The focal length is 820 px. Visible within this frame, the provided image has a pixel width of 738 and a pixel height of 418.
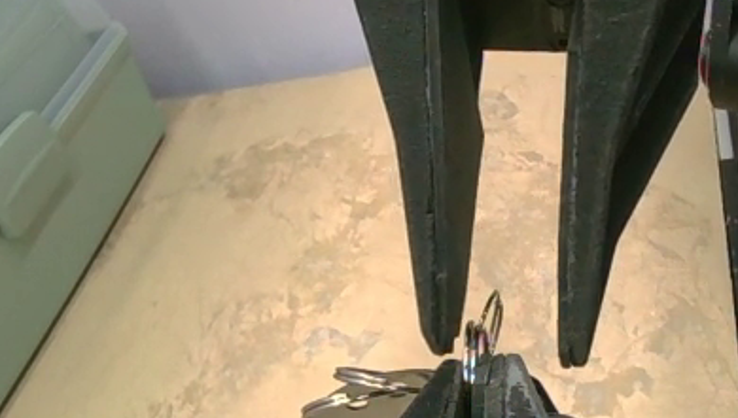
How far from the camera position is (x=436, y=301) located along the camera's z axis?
0.479ft

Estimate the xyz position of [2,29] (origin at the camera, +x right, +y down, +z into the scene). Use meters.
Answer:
(-0.279, -0.139, 0.701)

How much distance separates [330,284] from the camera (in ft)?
2.025

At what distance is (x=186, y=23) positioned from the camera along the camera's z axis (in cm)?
92.0

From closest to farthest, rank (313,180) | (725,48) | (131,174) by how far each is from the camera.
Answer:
(725,48), (313,180), (131,174)

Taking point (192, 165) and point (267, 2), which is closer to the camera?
point (192, 165)

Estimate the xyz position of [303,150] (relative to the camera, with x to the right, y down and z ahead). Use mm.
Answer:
(-55, -53, 764)

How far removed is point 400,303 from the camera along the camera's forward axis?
0.577 m

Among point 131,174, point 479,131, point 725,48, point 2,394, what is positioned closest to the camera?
point 479,131

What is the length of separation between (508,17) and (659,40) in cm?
3.6

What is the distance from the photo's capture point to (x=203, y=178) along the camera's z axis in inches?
30.89

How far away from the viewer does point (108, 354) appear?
648 mm

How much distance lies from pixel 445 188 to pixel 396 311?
1.430ft

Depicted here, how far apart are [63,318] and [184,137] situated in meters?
0.228

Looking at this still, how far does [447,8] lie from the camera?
0.459ft

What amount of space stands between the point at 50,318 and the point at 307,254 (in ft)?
0.690

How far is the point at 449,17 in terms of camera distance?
0.141 m

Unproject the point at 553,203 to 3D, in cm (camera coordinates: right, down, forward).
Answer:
(13.8, -0.4, 59.3)

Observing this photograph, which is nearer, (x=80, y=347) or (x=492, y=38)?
(x=492, y=38)

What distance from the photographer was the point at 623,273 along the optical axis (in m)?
0.520

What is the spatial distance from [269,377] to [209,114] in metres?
0.378

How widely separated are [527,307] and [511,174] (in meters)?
0.139

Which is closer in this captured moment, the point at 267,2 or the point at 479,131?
the point at 479,131
